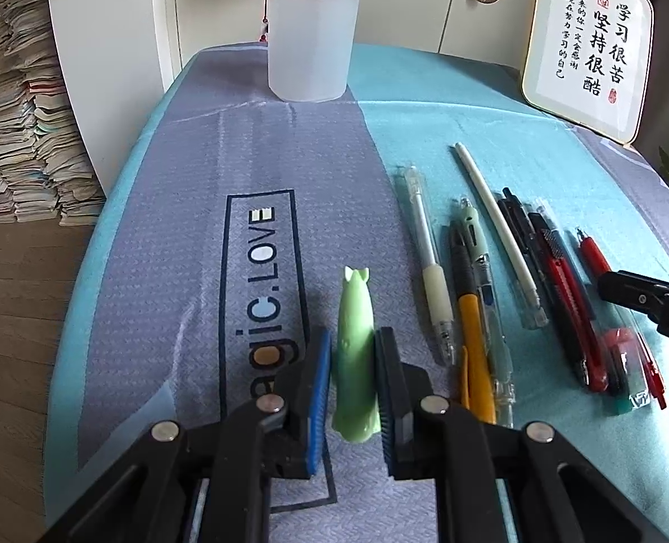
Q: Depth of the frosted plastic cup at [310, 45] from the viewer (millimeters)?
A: 226
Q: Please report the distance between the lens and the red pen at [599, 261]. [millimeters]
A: 176
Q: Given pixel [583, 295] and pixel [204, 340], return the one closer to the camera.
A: pixel [204, 340]
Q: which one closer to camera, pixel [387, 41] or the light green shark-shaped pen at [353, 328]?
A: light green shark-shaped pen at [353, 328]
